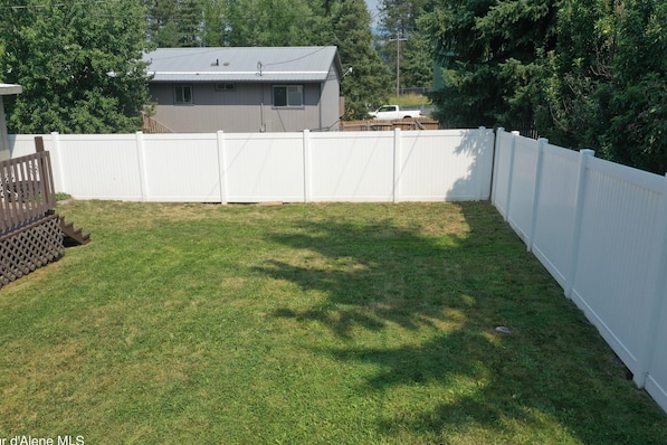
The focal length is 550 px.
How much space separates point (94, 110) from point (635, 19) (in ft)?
46.9

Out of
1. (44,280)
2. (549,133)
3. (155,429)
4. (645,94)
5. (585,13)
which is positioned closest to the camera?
(155,429)

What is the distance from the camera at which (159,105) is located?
78.1 ft

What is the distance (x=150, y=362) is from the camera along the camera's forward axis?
192 inches

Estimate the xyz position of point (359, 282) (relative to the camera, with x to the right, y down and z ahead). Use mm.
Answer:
(319, 745, 6862)

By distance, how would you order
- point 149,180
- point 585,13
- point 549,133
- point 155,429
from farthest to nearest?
point 149,180 → point 549,133 → point 585,13 → point 155,429

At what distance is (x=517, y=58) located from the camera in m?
12.2

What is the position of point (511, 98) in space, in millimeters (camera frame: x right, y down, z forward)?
(3702, -2573, 11543)

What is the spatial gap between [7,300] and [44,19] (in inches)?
452

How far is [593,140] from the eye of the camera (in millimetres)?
8019

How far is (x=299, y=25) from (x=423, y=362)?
162 feet

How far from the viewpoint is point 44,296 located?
6573mm

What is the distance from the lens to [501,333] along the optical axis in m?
5.27

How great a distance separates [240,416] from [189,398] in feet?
1.69

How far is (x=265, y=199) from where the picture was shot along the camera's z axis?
12.5 metres

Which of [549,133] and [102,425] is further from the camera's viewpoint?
[549,133]

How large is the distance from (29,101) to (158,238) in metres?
9.32

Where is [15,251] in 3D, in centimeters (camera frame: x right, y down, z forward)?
(-421, 38, 722)

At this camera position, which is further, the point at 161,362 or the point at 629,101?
the point at 629,101

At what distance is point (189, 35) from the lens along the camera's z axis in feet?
173

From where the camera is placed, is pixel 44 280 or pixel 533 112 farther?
pixel 533 112

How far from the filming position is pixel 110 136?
1236cm

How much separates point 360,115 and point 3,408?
117 ft
